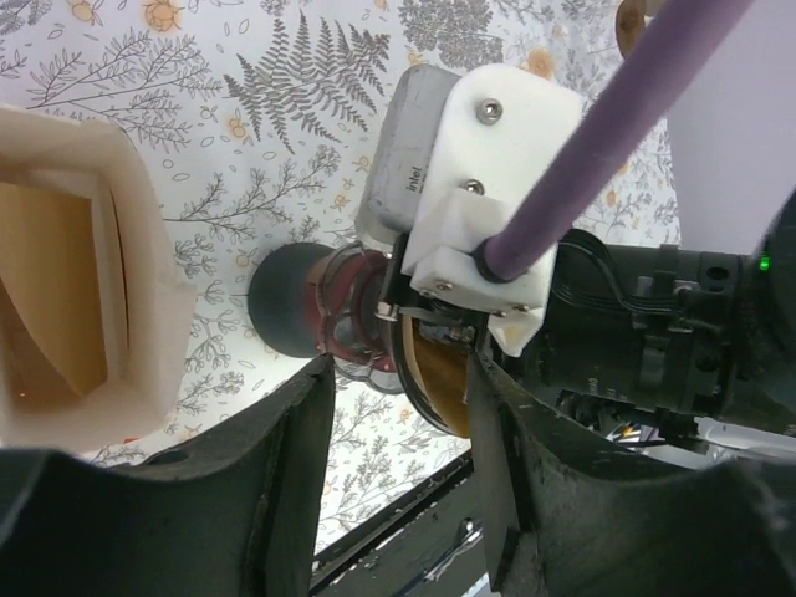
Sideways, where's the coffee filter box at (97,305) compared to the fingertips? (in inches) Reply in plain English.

Seen from the wrist camera, the coffee filter box at (97,305) is offset from the fingertips by 7.4 in to the left.

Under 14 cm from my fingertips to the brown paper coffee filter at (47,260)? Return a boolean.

False

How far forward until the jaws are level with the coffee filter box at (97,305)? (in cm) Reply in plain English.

Counting only the direction the gripper points, the coffee filter box at (97,305) is ahead of the jaw tips by 11.0 cm.

